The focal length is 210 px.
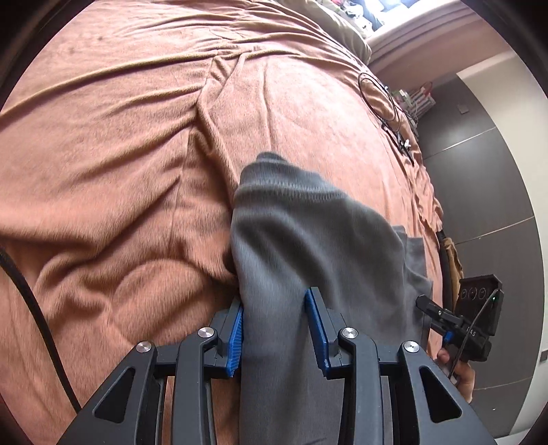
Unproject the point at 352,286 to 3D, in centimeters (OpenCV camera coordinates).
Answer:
(5.6, 3.5, 14.3)

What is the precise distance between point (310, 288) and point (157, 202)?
97 millimetres

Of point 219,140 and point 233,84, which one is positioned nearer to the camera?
point 219,140

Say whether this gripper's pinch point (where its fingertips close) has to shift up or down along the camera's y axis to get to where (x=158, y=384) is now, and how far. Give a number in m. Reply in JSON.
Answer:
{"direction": "down", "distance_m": 0.022}

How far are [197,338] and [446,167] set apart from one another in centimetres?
175.3

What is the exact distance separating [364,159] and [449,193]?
4.587 feet

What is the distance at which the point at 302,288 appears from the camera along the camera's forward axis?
0.379 ft

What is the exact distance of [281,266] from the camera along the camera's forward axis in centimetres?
11.2

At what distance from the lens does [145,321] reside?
0.255 ft

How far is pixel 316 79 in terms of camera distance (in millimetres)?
286

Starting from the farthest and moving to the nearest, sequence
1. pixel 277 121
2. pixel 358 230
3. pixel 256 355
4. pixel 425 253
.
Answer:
pixel 425 253 → pixel 277 121 → pixel 358 230 → pixel 256 355

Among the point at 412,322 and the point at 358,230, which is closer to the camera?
the point at 358,230

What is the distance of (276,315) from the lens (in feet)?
0.325

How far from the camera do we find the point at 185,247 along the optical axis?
0.100 m

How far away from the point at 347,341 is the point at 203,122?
153 millimetres

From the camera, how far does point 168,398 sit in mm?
71

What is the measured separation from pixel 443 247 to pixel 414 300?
39.1 centimetres

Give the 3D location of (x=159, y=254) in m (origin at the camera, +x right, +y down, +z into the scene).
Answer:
(-0.057, 0.008, 0.093)

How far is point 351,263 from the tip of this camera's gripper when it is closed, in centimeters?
5.9

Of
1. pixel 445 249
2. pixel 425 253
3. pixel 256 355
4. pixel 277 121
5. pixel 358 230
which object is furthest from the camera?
pixel 445 249

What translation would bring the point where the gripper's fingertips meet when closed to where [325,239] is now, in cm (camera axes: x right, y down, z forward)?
(3.2, -3.4, 0.2)

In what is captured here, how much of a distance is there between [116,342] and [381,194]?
12.51 inches

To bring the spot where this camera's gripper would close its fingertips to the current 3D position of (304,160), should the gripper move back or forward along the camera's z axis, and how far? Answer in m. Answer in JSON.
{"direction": "forward", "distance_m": 0.055}

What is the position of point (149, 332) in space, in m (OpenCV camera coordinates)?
(-0.058, 0.044, 0.078)

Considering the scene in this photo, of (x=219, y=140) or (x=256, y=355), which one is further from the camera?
(x=219, y=140)

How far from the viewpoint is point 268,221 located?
11.2cm

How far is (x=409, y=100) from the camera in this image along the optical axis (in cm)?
99.3
